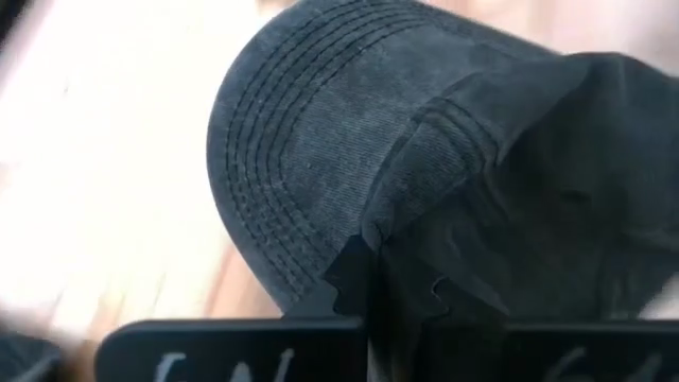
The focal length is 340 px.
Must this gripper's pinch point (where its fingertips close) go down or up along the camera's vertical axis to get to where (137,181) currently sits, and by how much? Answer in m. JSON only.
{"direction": "up", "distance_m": 0.027}

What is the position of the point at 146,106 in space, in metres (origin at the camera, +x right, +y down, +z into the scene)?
(-0.138, -0.062, 0.240)

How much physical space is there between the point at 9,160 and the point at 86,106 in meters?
0.06

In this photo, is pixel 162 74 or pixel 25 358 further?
pixel 162 74

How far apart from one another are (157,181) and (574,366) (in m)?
0.24

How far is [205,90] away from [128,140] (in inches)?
2.44

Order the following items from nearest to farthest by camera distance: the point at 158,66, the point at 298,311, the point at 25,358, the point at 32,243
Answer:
1. the point at 298,311
2. the point at 25,358
3. the point at 32,243
4. the point at 158,66

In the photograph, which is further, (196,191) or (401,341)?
(196,191)

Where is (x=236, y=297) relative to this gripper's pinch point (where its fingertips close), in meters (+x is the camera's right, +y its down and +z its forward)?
(-0.073, 0.042, 0.092)

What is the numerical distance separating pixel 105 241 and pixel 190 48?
0.15 m

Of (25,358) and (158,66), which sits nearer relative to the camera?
(25,358)

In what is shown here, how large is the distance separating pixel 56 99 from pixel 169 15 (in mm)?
102

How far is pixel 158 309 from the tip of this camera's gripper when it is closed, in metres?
0.16

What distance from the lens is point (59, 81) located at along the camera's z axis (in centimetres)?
25.0

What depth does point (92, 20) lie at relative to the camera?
0.868ft

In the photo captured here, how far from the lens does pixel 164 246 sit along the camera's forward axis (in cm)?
21.2

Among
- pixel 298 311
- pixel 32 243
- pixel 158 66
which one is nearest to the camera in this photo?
pixel 298 311

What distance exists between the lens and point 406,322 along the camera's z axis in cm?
7.0

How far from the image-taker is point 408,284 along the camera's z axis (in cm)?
7.2

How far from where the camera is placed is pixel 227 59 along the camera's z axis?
0.817 feet

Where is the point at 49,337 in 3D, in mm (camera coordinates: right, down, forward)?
(-172, 84, 199)

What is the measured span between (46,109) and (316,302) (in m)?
0.29

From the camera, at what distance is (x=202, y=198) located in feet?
0.72

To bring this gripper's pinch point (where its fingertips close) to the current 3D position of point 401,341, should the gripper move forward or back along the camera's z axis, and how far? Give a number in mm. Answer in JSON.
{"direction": "back", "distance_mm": 34}

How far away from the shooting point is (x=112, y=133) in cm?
23.6

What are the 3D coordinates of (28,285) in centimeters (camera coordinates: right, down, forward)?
(-19.2, 5.6, 20.8)

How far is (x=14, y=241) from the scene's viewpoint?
216mm
